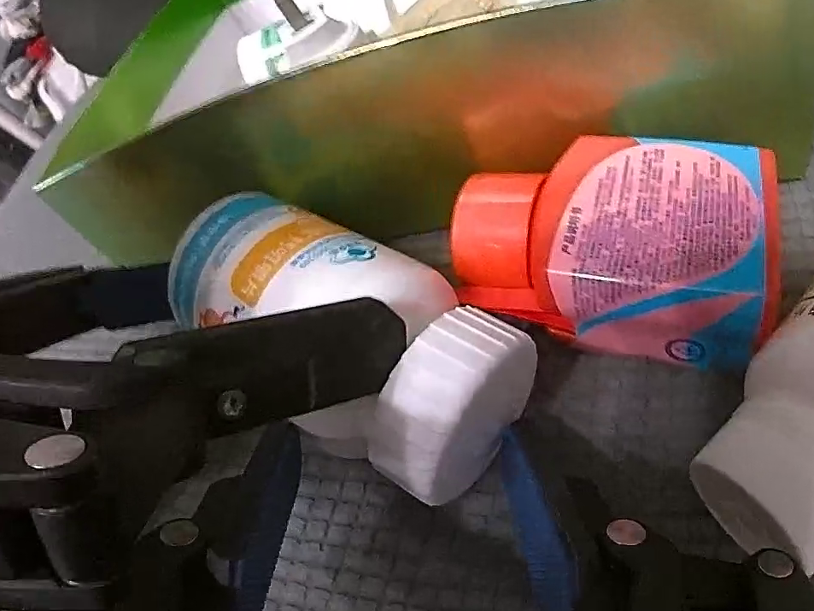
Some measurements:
Of the pink label and the plain white bottle at (787, 453), the one nearer the lens is the plain white bottle.
The estimate for the length of the ribbed white cap at (459, 384) is 4cm.
